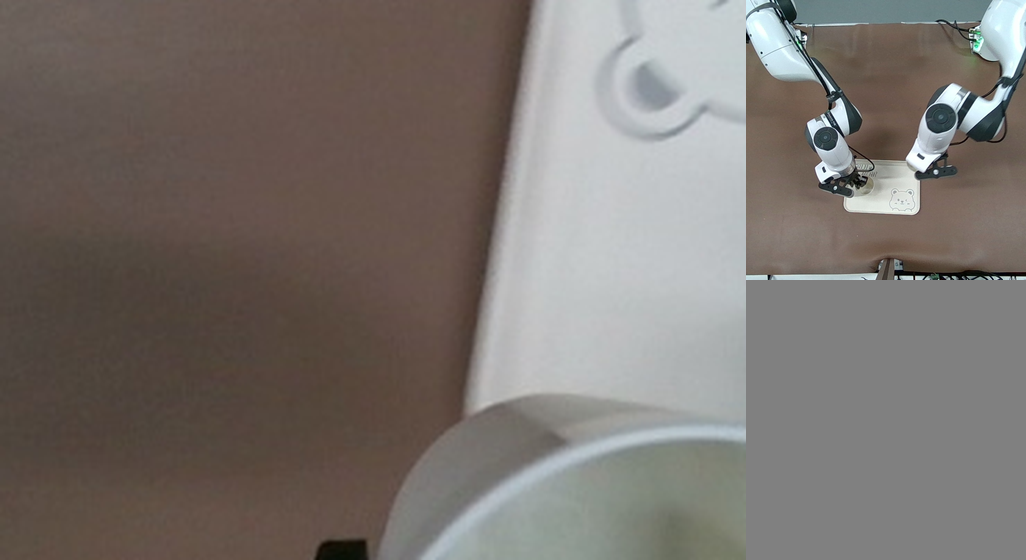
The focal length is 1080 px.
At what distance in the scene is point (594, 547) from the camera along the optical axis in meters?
0.192

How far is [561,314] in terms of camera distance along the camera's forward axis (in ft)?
1.075

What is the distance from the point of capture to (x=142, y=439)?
0.350 m

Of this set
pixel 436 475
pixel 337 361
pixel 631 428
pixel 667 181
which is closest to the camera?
pixel 631 428

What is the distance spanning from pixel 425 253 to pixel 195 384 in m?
0.084

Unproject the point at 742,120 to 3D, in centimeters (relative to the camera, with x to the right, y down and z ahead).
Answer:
(11.0, -4.8, 31.3)

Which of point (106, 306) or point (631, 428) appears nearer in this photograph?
point (631, 428)

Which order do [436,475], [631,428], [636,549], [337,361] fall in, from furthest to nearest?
1. [337,361]
2. [636,549]
3. [436,475]
4. [631,428]

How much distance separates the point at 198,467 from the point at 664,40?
197 mm

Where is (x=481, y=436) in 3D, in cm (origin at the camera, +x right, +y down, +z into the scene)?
(1.8, 2.6, 18.2)

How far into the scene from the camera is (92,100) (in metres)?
0.334

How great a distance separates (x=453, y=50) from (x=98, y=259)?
12.8 cm

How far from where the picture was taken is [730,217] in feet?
1.044

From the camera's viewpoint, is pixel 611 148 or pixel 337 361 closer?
pixel 611 148

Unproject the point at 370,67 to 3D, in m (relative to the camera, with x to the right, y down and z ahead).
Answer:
(-0.001, -0.064, 0.324)

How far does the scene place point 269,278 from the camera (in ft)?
1.108

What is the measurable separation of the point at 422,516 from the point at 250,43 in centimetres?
21.0

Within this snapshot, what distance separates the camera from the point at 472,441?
180 mm

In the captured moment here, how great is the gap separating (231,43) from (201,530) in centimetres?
15.5

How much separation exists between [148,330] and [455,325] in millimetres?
97

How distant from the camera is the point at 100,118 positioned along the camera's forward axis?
335 mm

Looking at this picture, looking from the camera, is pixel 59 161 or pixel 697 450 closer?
pixel 697 450

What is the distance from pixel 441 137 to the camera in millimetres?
325
